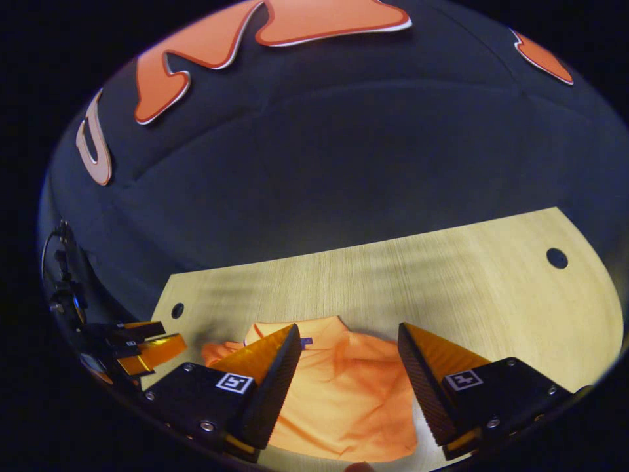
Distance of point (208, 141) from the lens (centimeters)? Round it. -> 21 centimeters
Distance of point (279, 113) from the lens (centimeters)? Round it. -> 19 centimeters
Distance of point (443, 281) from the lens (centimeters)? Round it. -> 25 centimeters
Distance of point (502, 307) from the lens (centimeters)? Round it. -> 18 centimeters
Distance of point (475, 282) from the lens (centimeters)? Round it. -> 23 centimeters
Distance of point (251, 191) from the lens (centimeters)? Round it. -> 28 centimeters
